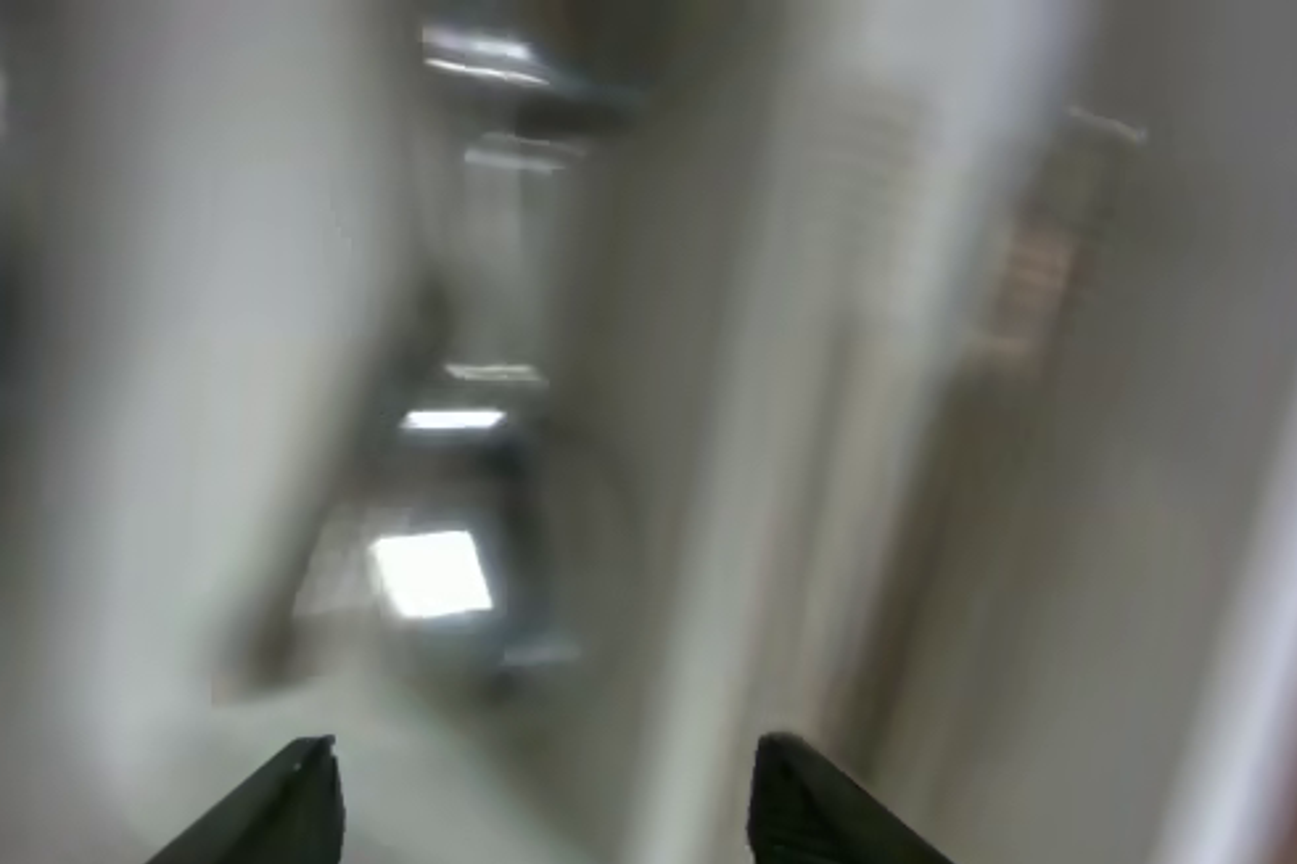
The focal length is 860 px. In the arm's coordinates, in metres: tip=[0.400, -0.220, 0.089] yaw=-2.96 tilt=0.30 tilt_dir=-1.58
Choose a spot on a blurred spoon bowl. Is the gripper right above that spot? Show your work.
Blurred spoon bowl: pixel (431, 572)
Where the gripper would land: (525, 567)
Offset right in the picture ≈ -0.019 m
Offset up in the picture ≈ -0.001 m
Picture right, in the arm's axes = (cos(yaw), sin(yaw)) = (cos(-2.96), sin(-2.96)) = (-0.984, -0.181)
Picture up, in the arm's axes = (-sin(yaw), cos(yaw)) = (0.181, -0.984)
Move = offset right · picture right + offset up · picture up = -0.019 · (-0.984, -0.181) + (-0.001) · (0.181, -0.984) = (0.019, 0.004) m
New position = tip + move = (0.400, -0.220) + (0.019, 0.004) = (0.419, -0.216) m
Distance to move = √(0.019² + 0.004²) = 0.019 m
Lined up (within 0.02 m)? 0.019 < 0.02, so yes
